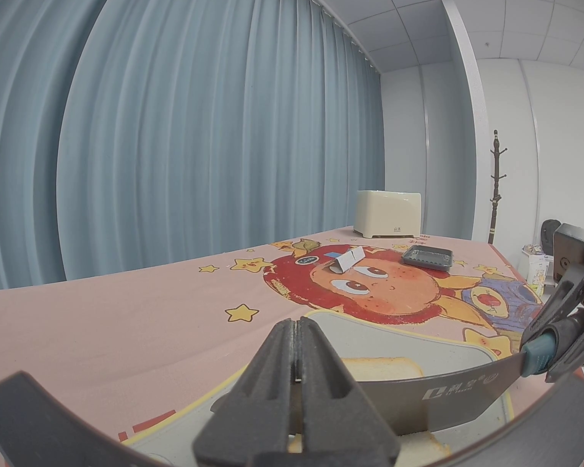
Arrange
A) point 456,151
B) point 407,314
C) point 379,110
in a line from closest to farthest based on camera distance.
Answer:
point 407,314, point 456,151, point 379,110

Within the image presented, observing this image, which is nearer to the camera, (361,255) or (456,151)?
(361,255)

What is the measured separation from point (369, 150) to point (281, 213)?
5.000 feet

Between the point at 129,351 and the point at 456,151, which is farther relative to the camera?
the point at 456,151

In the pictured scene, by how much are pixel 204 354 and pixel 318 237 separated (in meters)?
0.51

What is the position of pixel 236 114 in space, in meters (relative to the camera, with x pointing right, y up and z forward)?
(-0.278, 0.596, 0.882)

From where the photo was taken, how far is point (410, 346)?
5.81 inches

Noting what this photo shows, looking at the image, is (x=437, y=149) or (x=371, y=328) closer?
(x=371, y=328)

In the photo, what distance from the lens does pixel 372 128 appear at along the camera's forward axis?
212.1 centimetres

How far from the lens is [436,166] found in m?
2.08

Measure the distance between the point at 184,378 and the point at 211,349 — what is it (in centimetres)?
3.6

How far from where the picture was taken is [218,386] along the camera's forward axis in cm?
11.2

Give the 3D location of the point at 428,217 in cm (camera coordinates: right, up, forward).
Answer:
(174.9, 18.6, 225.4)

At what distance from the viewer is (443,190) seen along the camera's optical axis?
6.783ft

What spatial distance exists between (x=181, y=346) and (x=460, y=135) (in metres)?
2.99

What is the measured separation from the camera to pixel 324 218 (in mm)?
1573

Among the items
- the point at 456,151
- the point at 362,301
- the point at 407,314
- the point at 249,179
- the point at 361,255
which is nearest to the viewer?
the point at 407,314

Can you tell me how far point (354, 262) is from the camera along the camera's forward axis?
37.1 centimetres

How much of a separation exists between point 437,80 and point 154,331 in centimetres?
337.6

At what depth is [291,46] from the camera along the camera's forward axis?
1.02 metres

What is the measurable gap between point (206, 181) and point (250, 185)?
0.26 meters

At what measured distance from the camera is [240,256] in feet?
1.36

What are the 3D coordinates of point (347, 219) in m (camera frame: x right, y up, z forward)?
(0.541, 0.128, 1.882)
